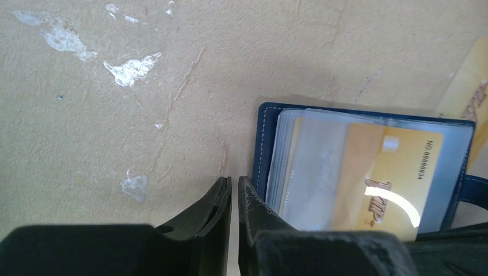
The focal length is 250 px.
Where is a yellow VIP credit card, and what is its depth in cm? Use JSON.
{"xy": [390, 153], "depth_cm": 15.2}
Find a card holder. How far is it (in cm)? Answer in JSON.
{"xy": [470, 192], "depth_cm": 18.4}
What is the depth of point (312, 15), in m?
0.15
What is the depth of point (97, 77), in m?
0.14
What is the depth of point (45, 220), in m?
0.15
